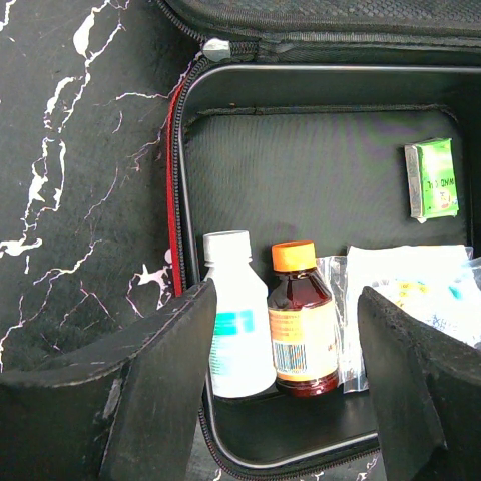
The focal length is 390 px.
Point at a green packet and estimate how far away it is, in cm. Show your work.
Position in the image: (429, 159)
Endpoints: (427, 142), (435, 217)
Span in the image = √((435 - 427)² + (217 - 142)²) = 75 px
Physical span ≈ 5.7 cm
Distance from the camera = focal length × physical span / span in the image = 390 × 5.7 / 75 = 29.6 cm
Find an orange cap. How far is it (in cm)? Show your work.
Position in the image: (291, 256)
Endpoints: (273, 258), (315, 254)
Span in the image = √((315 - 273)² + (258 - 254)²) = 42 px
Physical span ≈ 2.8 cm
Distance from the camera = focal length × physical span / span in the image = 390 × 2.8 / 42 = 26.0 cm
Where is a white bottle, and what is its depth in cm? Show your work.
Position in the image: (242, 368)
Endpoints: (229, 231), (245, 396)
Span in the image = √((245 - 229)² + (396 - 231)²) = 166 px
Physical span ≈ 10.1 cm
Distance from the camera = focal length × physical span / span in the image = 390 × 10.1 / 166 = 23.7 cm
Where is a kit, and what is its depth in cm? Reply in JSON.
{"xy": [300, 104], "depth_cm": 27.6}
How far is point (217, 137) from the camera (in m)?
0.269
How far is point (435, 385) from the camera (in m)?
0.069
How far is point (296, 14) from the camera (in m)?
0.187
